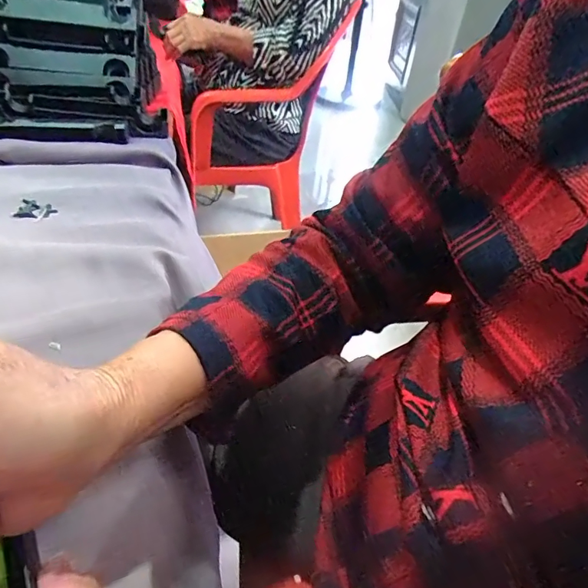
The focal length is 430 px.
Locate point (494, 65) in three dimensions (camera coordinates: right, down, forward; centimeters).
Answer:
(10.1, -11.5, 22.9)

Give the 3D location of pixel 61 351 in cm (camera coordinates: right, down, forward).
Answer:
(-15.7, 3.9, 27.9)

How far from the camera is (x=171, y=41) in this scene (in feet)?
3.036

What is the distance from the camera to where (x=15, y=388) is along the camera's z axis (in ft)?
0.436

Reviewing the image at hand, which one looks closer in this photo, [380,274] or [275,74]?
[380,274]

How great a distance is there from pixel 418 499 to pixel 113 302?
24.5 centimetres

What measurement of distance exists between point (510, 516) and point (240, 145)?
97.0 cm

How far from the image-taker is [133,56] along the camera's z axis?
571 mm

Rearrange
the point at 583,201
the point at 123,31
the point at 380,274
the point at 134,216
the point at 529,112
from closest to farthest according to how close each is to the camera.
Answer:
the point at 583,201
the point at 529,112
the point at 380,274
the point at 134,216
the point at 123,31

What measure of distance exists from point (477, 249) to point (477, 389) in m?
0.067

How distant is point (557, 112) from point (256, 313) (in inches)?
6.46

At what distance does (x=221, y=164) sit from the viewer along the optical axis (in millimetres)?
1018

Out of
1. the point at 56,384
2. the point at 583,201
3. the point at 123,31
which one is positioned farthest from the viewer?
the point at 123,31

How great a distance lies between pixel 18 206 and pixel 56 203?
0.035 m

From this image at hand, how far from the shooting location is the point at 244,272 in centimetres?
27.0

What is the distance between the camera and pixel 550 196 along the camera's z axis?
0.194 m

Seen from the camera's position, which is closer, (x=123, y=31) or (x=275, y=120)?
(x=123, y=31)

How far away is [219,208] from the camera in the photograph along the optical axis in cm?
160.8

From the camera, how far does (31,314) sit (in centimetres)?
29.6

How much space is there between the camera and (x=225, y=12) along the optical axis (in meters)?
1.911

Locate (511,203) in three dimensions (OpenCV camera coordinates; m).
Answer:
(0.103, -0.043, 0.214)

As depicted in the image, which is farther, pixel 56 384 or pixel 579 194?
pixel 579 194

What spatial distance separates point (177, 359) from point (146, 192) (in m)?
0.305
